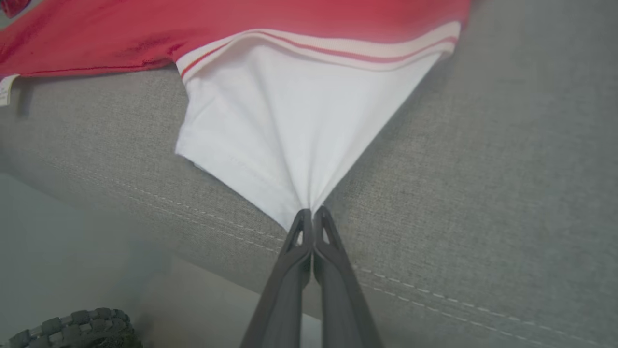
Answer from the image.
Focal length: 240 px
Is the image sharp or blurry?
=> Blurry
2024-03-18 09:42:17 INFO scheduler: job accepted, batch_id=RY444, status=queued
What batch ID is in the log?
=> The batch ID is RY444.
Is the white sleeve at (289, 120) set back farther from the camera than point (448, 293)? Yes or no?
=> Yes
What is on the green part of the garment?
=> That part is red, not green.
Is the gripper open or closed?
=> Closed
